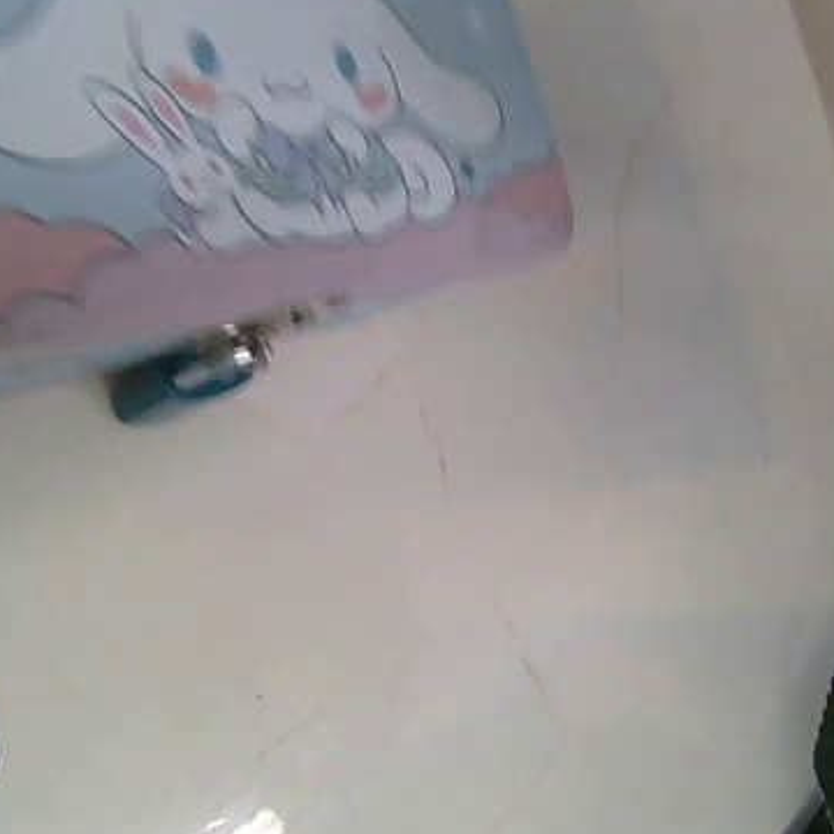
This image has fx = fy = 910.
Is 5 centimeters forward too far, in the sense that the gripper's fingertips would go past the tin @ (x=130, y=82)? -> no
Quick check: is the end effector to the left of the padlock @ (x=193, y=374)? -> no
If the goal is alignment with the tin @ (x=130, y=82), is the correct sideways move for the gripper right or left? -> left
